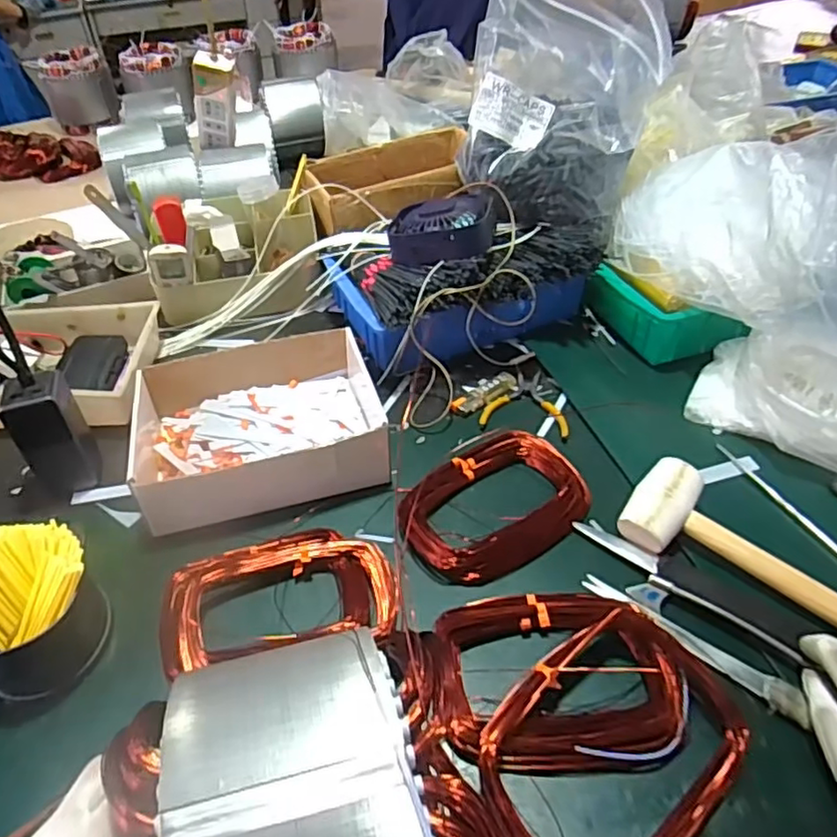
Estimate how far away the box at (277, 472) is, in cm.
64.3
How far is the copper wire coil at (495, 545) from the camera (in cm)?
57.1
